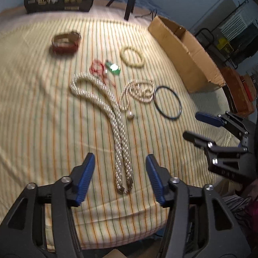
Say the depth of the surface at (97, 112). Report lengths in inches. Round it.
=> 6 inches, roughly.
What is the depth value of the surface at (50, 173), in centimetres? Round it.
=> Around 12 centimetres.
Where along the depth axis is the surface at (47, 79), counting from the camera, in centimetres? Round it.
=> Estimated at 14 centimetres.
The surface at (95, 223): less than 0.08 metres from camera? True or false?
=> false
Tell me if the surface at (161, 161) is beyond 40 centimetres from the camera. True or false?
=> false
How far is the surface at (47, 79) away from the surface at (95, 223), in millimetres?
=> 218 millimetres
